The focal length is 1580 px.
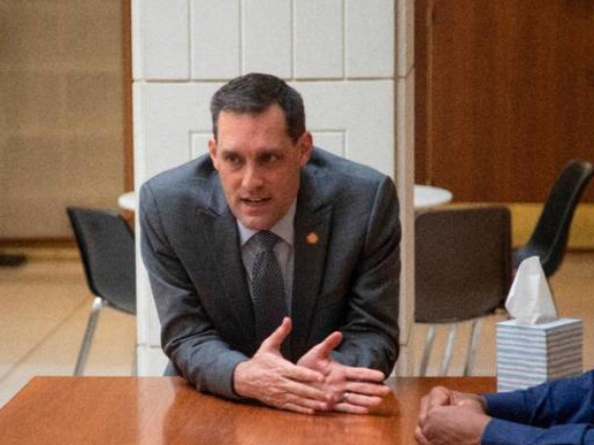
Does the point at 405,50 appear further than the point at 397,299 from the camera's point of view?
Yes

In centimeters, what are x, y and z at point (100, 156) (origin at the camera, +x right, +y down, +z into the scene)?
(-131, -44, 1058)

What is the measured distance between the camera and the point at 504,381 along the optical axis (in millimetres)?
3317

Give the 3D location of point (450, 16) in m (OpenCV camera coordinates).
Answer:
(1.00, -1.34, 10.41)

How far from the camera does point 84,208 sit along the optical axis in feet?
20.0

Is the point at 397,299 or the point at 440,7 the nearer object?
the point at 397,299

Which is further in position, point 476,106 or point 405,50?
point 476,106

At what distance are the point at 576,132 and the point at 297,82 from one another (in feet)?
19.3

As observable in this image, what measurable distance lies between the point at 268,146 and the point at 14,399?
82cm

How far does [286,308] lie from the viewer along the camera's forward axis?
3801 mm

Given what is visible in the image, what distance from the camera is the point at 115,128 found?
10549mm

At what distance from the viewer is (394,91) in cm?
489

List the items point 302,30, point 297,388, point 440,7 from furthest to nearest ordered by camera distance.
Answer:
point 440,7
point 302,30
point 297,388

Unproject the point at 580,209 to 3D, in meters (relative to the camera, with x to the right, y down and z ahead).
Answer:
(1.86, -0.08, 10.51)

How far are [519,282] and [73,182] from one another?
7631 millimetres

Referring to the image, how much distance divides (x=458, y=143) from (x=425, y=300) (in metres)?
4.65

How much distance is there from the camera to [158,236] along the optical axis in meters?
3.84

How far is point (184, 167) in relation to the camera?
3948 mm

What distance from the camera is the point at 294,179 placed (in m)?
3.75

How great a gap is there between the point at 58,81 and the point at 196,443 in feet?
25.3

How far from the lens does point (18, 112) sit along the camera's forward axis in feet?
34.5

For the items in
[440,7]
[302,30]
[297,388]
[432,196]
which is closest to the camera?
[297,388]

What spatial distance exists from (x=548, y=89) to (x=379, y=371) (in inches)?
287
